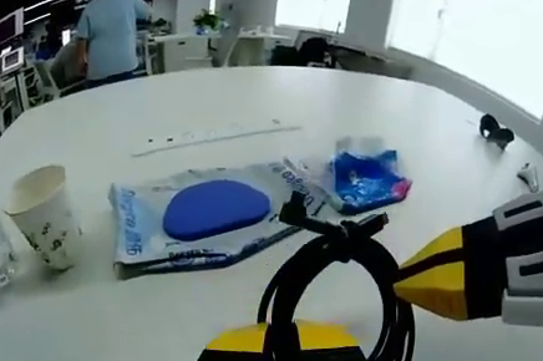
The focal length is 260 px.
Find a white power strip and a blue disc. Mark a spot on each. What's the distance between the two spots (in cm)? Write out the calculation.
White power strip: at (239, 130), depth: about 43.1 cm
Blue disc: at (217, 207), depth: about 26.1 cm
Gap across the image: about 13.5 cm
Depth gap = 43.1 - 26.1 = 17.0 cm
Distance = sqrt(gap across the image^2 + depth gap^2) = sqrt(13.5^2 + 17.0^2) = 21.7 cm
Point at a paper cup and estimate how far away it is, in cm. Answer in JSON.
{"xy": [49, 222], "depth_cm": 15.4}
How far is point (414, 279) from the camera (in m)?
0.13
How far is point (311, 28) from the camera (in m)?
3.01
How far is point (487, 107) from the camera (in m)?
1.48
